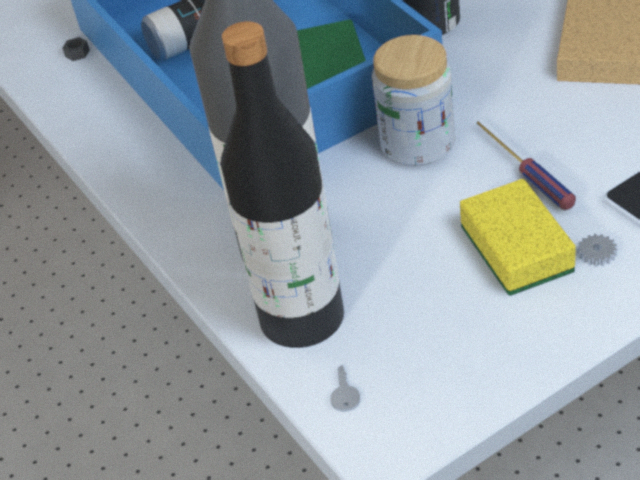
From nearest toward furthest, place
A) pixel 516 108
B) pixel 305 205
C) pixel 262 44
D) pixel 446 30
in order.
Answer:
pixel 262 44 < pixel 305 205 < pixel 516 108 < pixel 446 30

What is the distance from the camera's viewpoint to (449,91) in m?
1.167

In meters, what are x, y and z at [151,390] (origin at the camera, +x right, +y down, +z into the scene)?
(-0.259, 0.231, 1.891)

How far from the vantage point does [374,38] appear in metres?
1.365

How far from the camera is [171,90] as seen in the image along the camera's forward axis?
122.3 cm

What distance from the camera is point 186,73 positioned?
1.364 m

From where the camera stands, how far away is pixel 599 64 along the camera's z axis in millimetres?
1246

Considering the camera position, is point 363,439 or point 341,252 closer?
point 363,439

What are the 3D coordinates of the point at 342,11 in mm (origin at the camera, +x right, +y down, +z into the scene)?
(26, -261, 1407)

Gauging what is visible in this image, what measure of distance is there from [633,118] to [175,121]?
46.0 cm

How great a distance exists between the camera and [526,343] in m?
1.031

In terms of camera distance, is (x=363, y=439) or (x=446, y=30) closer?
(x=363, y=439)

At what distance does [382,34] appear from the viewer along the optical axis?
1.342 m

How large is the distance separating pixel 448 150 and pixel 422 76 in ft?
0.333

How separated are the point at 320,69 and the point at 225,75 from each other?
323mm

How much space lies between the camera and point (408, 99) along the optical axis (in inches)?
45.09

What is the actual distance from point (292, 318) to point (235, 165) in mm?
163

